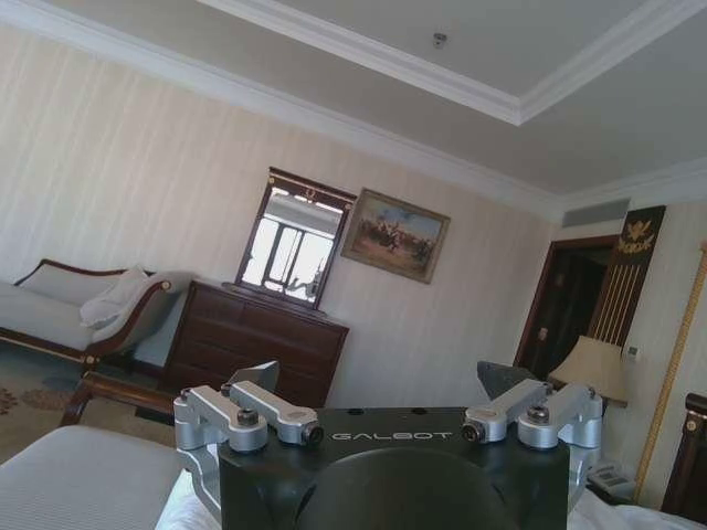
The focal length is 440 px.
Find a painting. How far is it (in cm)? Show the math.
Position in the image: (394, 234)
Edge pixels: (351, 221), (439, 252)
Span in pixels = sqrt((439 - 351)**2 + (252 - 221)**2) = 93 px
True span ~ 81.0 cm
Distance from the camera = focal length * true span / span in pixels = 440 * 81.0 / 93 = 383.2 cm
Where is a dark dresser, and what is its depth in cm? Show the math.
Position in the image: (255, 342)
Edge pixels: (176, 331), (335, 368)
Span in pixels = sqrt((335 - 176)**2 + (368 - 331)**2) = 163 px
True span ~ 115.0 cm
Distance from the camera = focal length * true span / span in pixels = 440 * 115.0 / 163 = 310.4 cm
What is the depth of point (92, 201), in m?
3.40
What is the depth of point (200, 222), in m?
3.51
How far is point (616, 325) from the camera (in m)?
2.80
